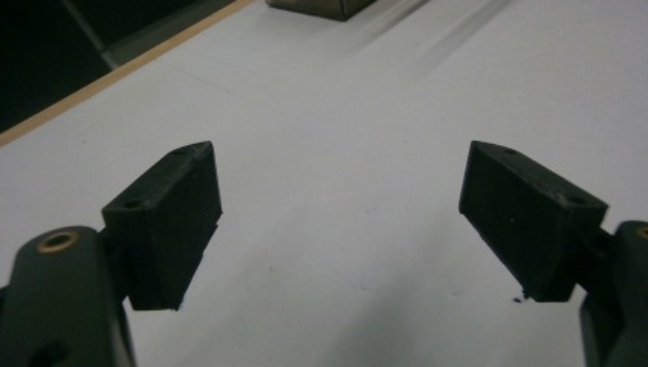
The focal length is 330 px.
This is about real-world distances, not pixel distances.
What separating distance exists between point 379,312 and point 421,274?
0.024 m

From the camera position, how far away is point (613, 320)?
2.46 inches

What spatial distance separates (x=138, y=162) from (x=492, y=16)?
29.8 cm

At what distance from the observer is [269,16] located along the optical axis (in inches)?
14.79

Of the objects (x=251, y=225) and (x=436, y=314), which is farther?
(x=251, y=225)

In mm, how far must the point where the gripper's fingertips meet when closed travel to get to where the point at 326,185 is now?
78

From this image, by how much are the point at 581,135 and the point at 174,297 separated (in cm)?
19.8

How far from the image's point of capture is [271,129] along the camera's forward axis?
0.759ft

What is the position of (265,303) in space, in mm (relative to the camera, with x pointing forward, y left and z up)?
(146, 26, -53)

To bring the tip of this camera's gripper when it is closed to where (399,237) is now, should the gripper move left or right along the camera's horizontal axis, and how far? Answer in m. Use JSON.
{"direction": "right", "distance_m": 0.030}

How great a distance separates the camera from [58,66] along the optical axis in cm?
121.2

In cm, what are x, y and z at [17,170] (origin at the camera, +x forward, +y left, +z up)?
(26.8, 25.0, 1.1)

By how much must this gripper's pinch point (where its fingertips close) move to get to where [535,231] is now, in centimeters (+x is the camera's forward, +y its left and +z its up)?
(-3.0, -4.5, -1.6)

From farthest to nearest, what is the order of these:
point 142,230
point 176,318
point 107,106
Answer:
point 107,106, point 176,318, point 142,230

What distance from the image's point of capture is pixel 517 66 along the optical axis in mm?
217

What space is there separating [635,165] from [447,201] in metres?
0.085

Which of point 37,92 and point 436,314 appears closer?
point 436,314

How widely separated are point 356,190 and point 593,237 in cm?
11.5

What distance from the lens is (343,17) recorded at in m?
0.319

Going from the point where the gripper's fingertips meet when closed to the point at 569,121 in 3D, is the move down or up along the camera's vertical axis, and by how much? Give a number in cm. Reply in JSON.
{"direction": "up", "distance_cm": 2.9}

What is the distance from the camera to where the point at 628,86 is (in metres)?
0.184

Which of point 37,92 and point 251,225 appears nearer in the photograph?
point 251,225

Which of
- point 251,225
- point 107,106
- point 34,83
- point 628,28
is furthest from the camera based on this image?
point 34,83

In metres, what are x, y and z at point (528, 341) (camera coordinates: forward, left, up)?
(0.115, -0.071, -0.055)

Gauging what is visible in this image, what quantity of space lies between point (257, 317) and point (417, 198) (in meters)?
0.094

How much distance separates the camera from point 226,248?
17.1 centimetres

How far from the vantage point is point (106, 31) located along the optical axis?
1.357 m
